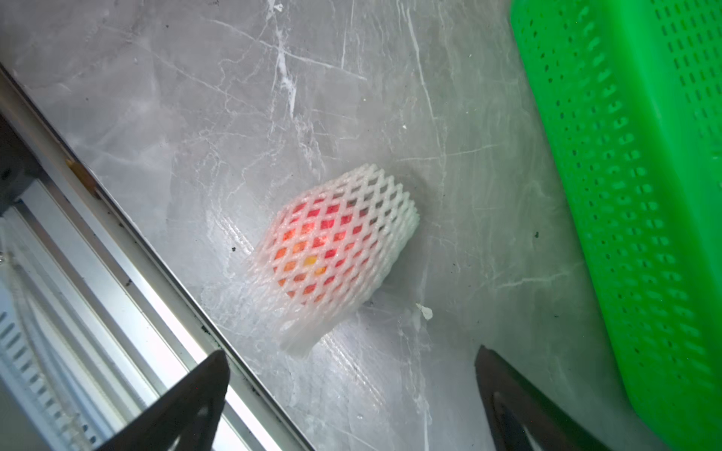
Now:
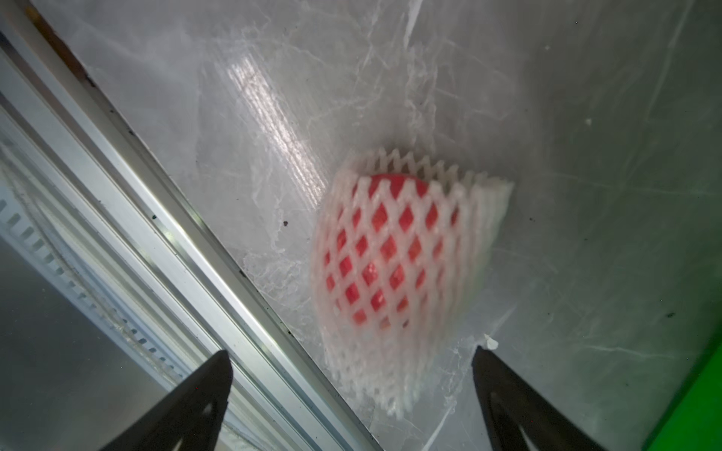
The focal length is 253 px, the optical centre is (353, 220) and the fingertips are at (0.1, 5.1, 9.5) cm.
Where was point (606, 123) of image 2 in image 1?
[414, 125]
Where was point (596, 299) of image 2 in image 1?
[480, 239]
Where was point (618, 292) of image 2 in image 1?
[489, 228]
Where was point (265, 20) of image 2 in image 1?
[212, 125]
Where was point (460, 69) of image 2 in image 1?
[324, 120]
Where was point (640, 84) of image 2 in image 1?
[419, 103]
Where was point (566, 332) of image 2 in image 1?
[477, 277]
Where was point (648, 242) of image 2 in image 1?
[483, 185]
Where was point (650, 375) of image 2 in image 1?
[566, 299]
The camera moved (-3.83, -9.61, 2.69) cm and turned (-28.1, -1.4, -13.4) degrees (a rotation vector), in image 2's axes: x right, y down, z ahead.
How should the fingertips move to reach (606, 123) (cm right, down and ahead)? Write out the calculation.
Match in image 1: (414, 125)
Lens distortion: small
With the camera's turn undone = (414, 125) rotated by (28.1, 1.4, 13.4) degrees = (493, -39)
Parallax in y = -39 - 123 = -162 px
Pixels from centre = -39 - 220 = -259 px
Depth = (focal length * move down - pixels from centre * move ahead) / parallax = (253 * (-9.61) - (-259) * 2.69) / (-162) = (-2431.33 - (-696.71)) / (-162) = -1734.62 / (-162) = 10.7 cm
Right of the camera ≈ 10.7 cm
Down from the camera ≈ -3.8 cm
From the fingertips = (right, down, depth) - fingertips = (10.7, -3.8, 10.7) - (0.1, 5.1, 9.5) = (10.6, -8.9, 1.2) cm
Between the fingers? no
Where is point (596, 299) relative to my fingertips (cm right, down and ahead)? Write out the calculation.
Match in image 1: (480, 239)
Lens distortion: small
With the camera's turn undone = (480, 239) rotated by (28.1, 1.4, 13.4) degrees = (502, 143)
Parallax in y = 143 - 299 = -156 px
Pixels from centre = 143 - 220 = -77 px
Depth = (focal length * move down - pixels from centre * move ahead) / parallax = (253 * (-9.61) - (-77) * 2.69) / (-156) = (-2431.33 - (-207.13)) / (-156) = -2224.2 / (-156) = 14.3 cm
Right of the camera ≈ 13.8 cm
Down from the camera ≈ 4.2 cm
From the fingertips = (right, down, depth) - fingertips = (13.8, 4.2, 14.3) - (0.1, 5.1, 9.5) = (13.7, -0.9, 4.8) cm
Between the fingers? no
